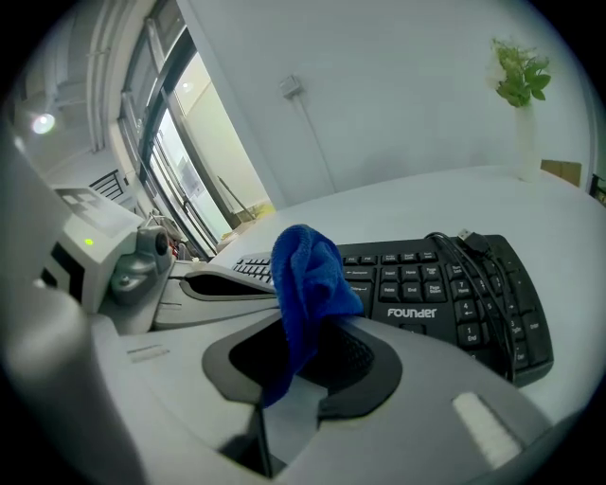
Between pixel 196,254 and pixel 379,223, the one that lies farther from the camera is pixel 196,254.
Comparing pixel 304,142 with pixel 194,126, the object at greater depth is pixel 194,126.
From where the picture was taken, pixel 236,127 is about 59 centimeters away.
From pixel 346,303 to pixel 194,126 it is 187 centimeters.
